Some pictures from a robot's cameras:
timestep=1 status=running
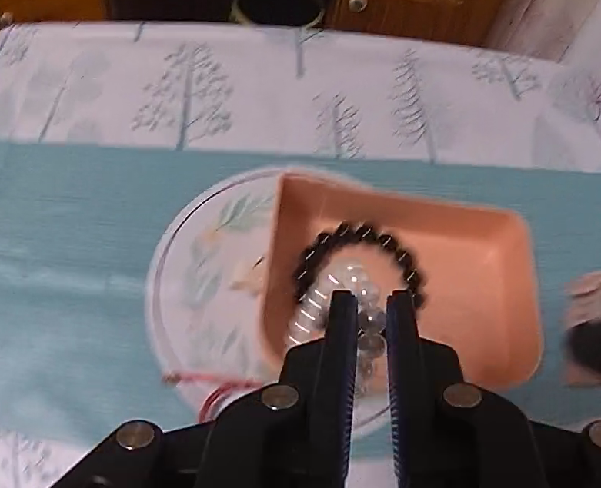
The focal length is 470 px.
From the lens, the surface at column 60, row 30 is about 16.4 inches away.
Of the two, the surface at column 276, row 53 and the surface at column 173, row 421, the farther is the surface at column 276, row 53.
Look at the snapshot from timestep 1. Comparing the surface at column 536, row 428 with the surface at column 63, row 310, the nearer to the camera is the surface at column 536, row 428.
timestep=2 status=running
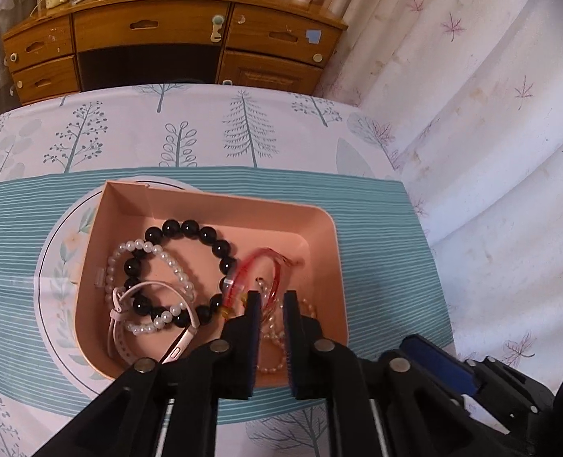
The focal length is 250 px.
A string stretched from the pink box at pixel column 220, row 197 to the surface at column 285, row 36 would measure 27.3 inches.
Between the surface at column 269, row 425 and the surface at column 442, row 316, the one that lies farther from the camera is the surface at column 442, row 316.
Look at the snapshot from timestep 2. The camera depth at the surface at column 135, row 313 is 5.8 inches.
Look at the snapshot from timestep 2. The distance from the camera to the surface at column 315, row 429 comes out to 6.0 inches.
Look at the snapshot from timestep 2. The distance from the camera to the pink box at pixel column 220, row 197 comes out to 6.8 inches.
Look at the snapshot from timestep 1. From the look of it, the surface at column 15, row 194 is 13.0 inches from the camera.
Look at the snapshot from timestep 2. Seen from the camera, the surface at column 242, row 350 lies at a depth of 3.1 inches.
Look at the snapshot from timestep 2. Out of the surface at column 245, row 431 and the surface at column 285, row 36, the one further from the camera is the surface at column 285, row 36.
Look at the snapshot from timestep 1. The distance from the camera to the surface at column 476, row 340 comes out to 12.4 inches.
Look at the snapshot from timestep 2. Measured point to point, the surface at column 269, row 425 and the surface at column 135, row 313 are 5.2 inches apart.
